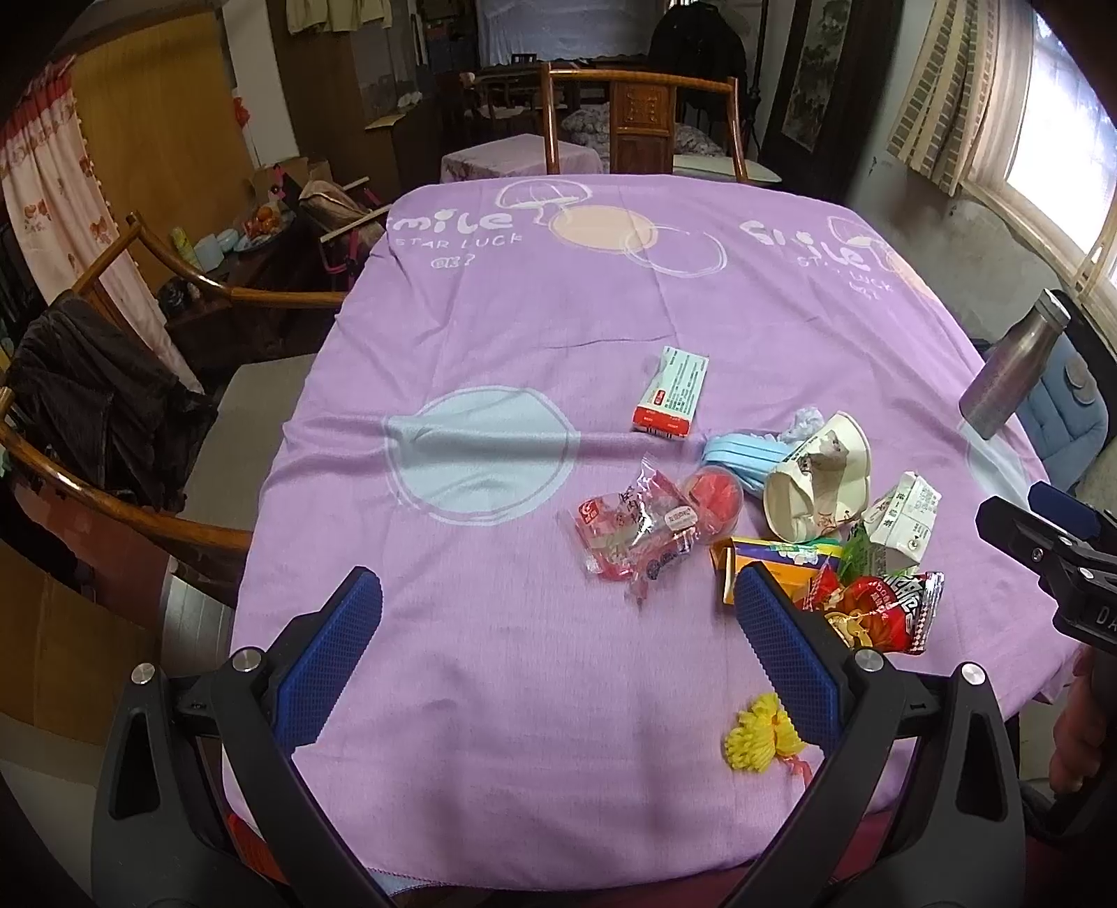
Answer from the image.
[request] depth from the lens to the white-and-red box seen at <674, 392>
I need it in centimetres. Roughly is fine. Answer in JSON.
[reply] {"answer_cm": 33}
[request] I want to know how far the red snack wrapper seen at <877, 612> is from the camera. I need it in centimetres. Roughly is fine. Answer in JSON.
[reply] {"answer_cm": 19}
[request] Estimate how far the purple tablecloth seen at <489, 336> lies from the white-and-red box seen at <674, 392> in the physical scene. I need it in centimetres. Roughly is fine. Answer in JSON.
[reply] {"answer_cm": 20}
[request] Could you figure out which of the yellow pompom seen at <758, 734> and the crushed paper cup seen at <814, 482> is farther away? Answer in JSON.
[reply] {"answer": "crushed paper cup"}
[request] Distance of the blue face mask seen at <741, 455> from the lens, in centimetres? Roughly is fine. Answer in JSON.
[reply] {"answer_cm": 30}
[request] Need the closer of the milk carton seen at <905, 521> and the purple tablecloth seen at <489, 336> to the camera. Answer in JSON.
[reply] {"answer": "milk carton"}
